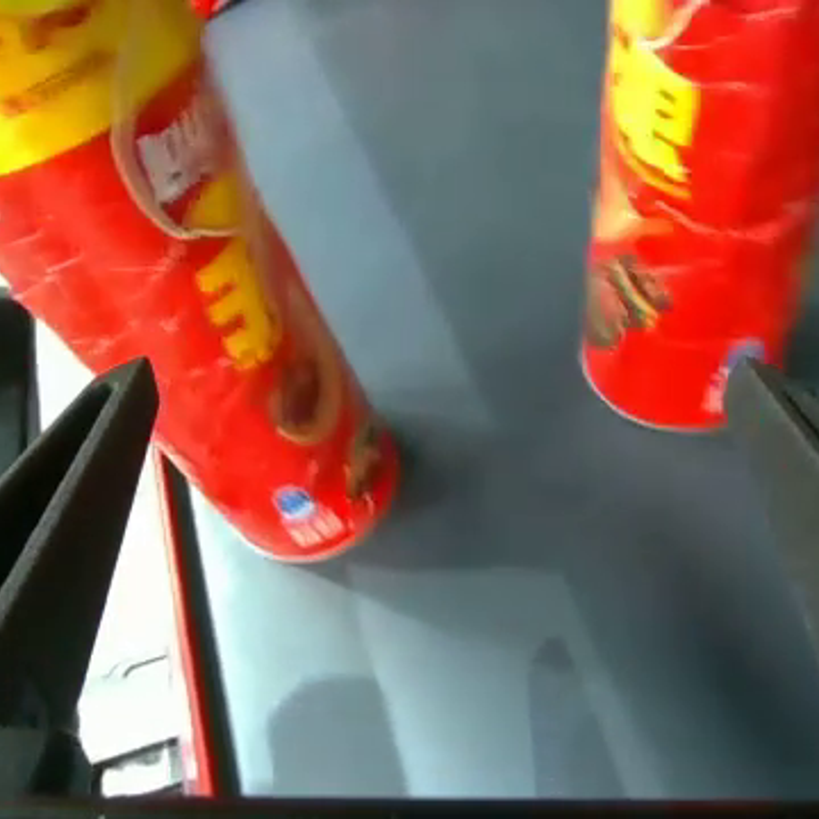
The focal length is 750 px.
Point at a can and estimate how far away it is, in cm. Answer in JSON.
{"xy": [35, 103], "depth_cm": 13.7}
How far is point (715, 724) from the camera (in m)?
0.193
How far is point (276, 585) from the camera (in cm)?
24.9
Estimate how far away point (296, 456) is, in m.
0.218
